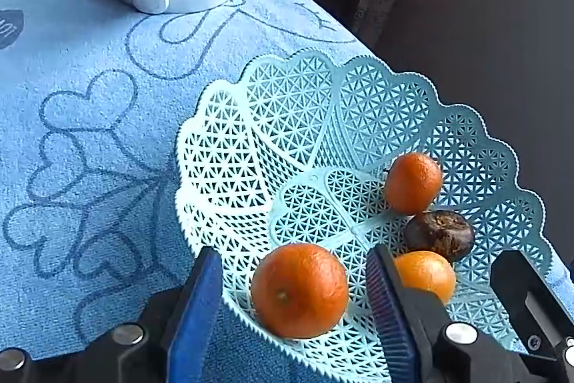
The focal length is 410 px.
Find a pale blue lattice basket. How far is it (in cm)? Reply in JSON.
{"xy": [298, 111], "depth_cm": 27.2}
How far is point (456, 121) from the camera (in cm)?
27.5
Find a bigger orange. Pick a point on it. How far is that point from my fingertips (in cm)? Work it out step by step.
Where the fingertips would meet: at (292, 257), depth ≈ 13.1 cm
Bigger orange: at (298, 289), depth ≈ 13.2 cm
Forward = object depth − fingertip depth = 13.2 − 13.1 = 0.1 cm
Right of the fingertips ≈ 0.2 cm
Down from the fingertips ≈ 1.2 cm
Total distance = √(forward² + right² + down²) = √(0.1² + 0.2² + 1.2²) = 1.2 cm
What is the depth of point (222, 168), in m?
0.221
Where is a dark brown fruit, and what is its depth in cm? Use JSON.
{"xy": [438, 235], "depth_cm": 21.4}
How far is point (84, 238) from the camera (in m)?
0.195
